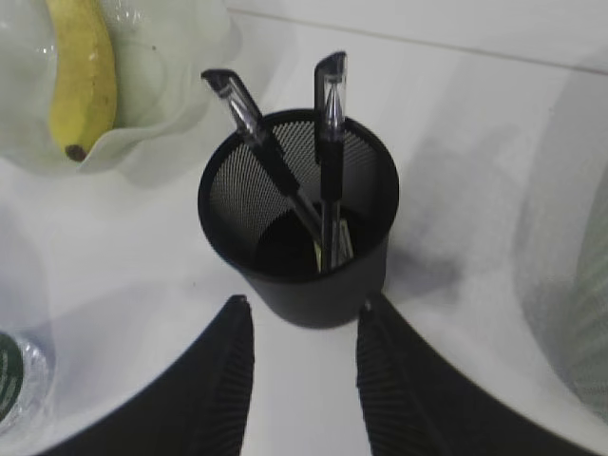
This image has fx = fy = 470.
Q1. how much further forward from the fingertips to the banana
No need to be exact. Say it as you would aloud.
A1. Twenty-one centimetres

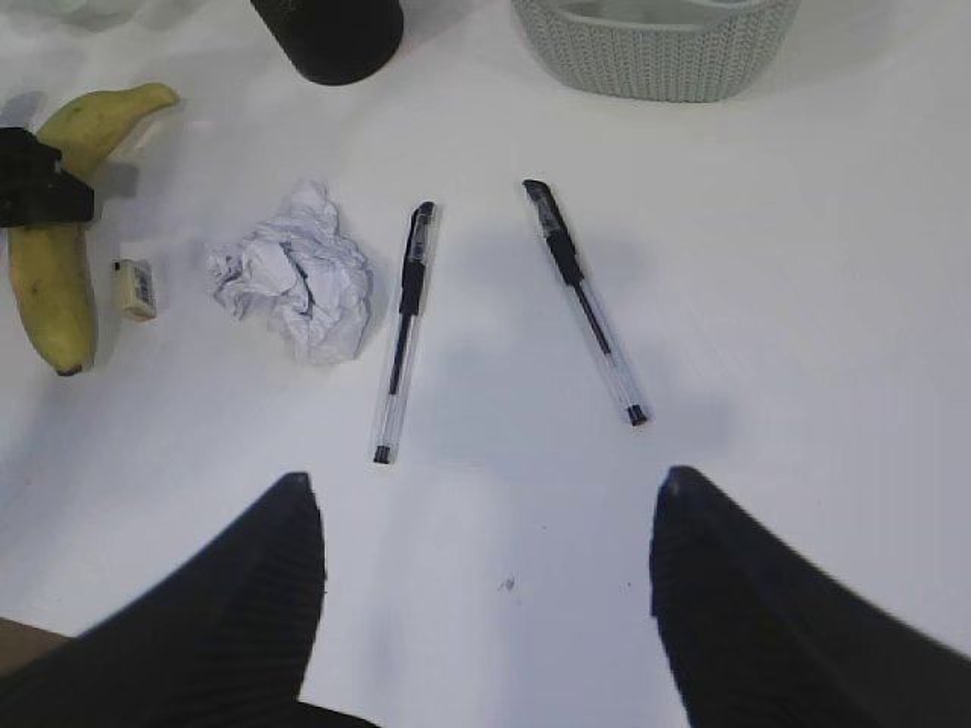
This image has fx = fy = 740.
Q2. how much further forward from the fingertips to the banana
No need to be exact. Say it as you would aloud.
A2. Thirty-three centimetres

